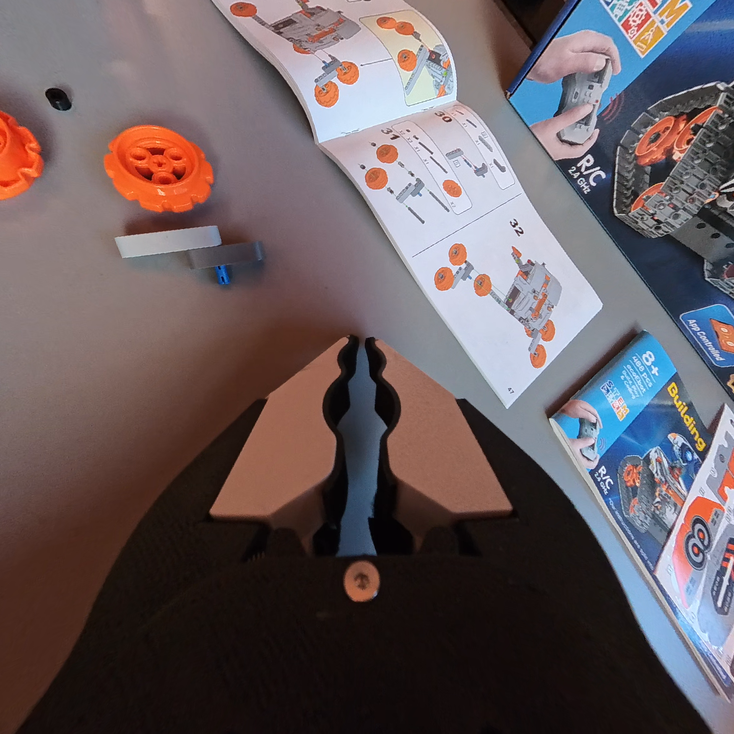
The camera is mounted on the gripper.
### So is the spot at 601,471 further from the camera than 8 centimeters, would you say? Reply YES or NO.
YES

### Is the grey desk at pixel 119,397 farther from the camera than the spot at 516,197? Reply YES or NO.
NO

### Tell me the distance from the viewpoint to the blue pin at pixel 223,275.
13.7 centimeters

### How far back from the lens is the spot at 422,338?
17.0 centimeters

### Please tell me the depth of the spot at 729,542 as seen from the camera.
20.7 centimeters

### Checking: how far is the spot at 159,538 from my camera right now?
6.0 centimeters

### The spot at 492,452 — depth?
7.8 centimeters

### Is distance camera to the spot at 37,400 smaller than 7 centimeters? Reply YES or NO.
NO

